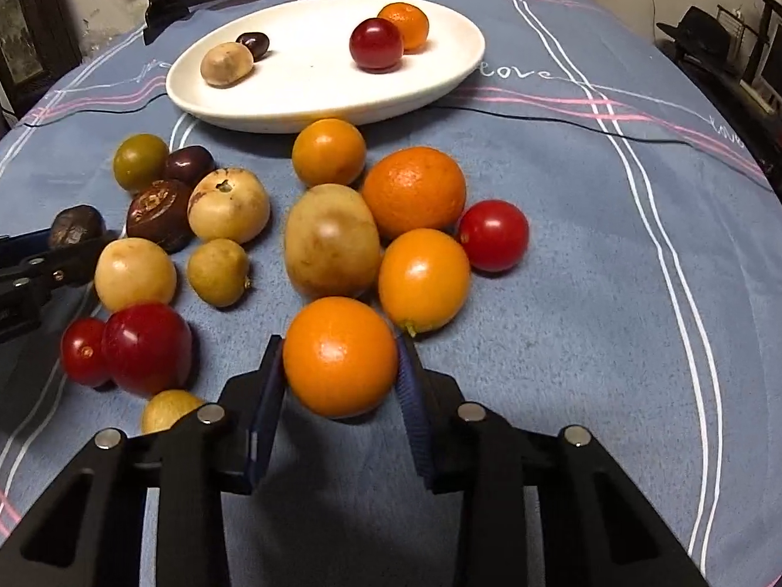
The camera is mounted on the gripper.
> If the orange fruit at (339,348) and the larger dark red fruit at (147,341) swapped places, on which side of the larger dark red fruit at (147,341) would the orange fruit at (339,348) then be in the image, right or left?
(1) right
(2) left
2
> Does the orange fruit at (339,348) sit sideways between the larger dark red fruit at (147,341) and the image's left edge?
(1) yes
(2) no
2
